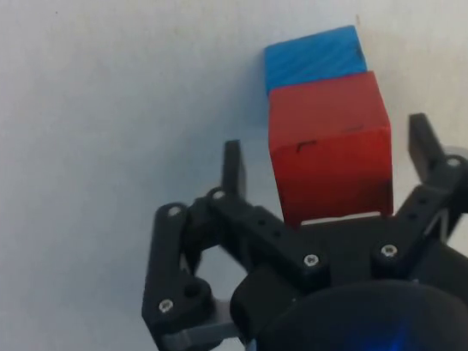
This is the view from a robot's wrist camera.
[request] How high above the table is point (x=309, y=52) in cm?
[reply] 2.0 cm
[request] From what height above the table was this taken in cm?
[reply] 27.8 cm
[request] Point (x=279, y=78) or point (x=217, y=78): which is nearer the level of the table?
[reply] point (x=217, y=78)
